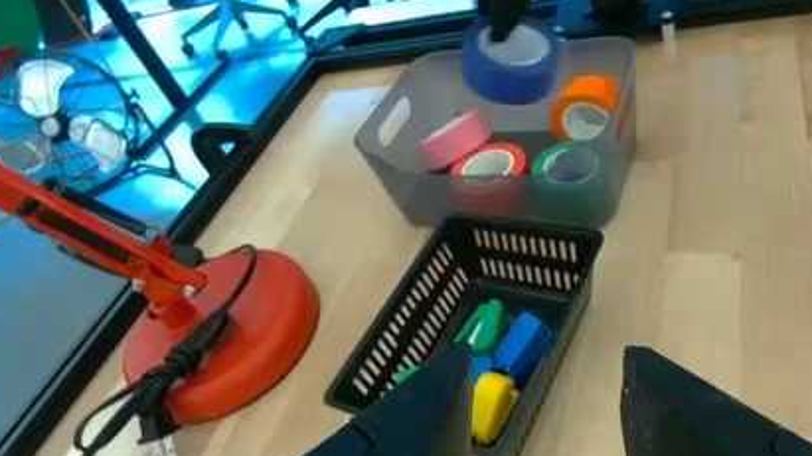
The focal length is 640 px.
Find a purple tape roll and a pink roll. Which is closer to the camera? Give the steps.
Purple tape roll: pixel (506, 68), depth ≈ 40.1 cm
Pink roll: pixel (463, 135), depth ≈ 51.8 cm
Comparison: 40.1 < 51.8
Closer: purple tape roll
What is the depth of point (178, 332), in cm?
46.1
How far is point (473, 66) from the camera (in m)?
0.408
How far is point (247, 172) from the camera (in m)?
0.665
